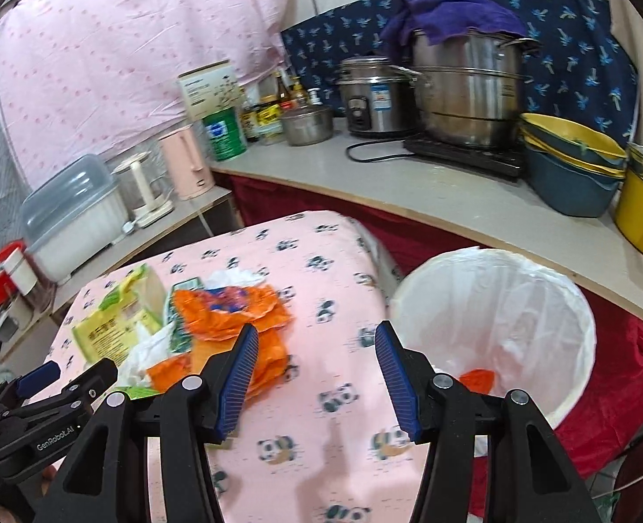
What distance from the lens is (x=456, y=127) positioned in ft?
1.570

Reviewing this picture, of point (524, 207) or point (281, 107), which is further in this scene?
point (281, 107)

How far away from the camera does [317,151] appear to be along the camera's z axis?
0.753 m

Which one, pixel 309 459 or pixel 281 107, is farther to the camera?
pixel 281 107

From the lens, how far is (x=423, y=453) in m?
0.172

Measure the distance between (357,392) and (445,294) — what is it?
207 mm

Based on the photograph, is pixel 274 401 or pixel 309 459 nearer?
pixel 309 459

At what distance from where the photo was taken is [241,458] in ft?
0.645

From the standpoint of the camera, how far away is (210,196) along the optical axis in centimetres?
82.6

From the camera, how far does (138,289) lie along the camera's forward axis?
12.26 inches

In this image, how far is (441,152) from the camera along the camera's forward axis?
0.518 metres

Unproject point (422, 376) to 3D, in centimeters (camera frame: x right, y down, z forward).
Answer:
(3.4, 3.9, 8.2)

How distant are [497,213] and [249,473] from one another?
47.6 centimetres

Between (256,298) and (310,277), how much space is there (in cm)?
10.1

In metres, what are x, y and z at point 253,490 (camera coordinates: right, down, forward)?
(-0.059, 0.199, 0.170)

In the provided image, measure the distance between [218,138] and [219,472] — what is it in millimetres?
974

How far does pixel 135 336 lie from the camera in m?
0.312

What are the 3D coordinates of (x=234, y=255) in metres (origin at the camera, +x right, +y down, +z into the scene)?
(-0.151, -0.010, 0.459)

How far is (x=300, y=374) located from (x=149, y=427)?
0.214m

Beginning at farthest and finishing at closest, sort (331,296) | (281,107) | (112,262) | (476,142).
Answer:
(281,107) → (112,262) → (476,142) → (331,296)

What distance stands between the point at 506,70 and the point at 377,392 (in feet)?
1.944

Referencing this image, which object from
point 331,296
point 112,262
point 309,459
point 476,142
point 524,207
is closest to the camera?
point 309,459

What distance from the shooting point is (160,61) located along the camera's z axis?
0.701 m
